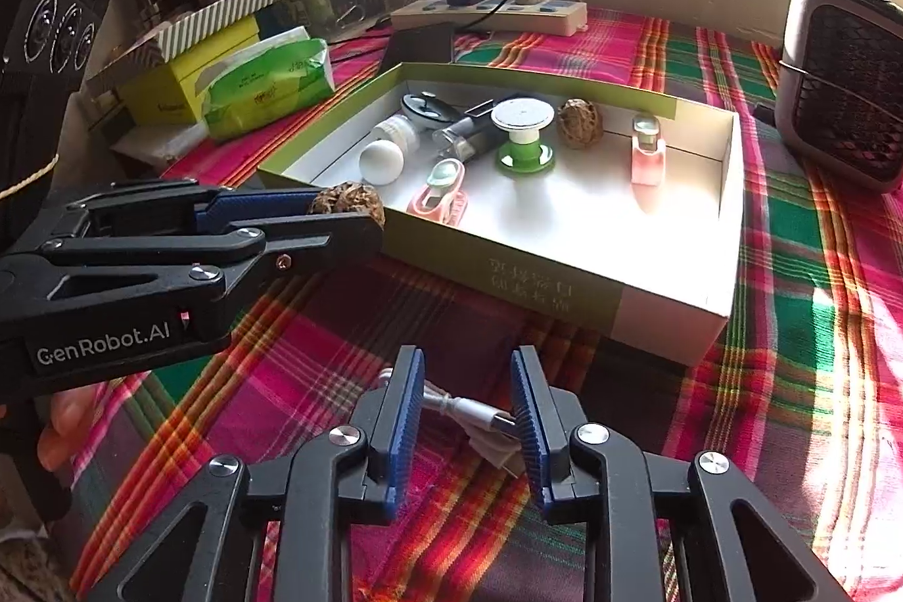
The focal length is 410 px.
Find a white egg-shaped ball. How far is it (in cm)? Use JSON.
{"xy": [380, 160], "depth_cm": 22.1}
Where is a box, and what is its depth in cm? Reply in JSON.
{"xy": [573, 244], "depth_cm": 18.4}
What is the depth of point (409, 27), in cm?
47.5
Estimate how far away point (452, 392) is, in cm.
14.4
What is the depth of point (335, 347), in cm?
16.5
